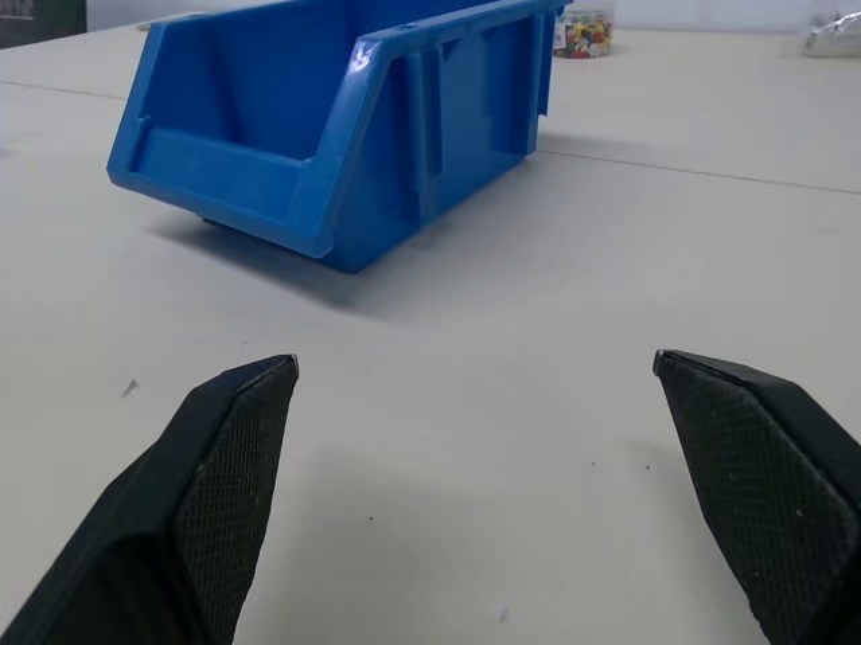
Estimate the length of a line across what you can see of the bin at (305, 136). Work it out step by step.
True span ≈ 19.4 cm
Edges: (116, 136), (536, 136)
Span in the image = 536 - 116 = 420 px
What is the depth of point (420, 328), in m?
0.173
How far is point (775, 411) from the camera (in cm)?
7.0
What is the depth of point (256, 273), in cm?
20.6
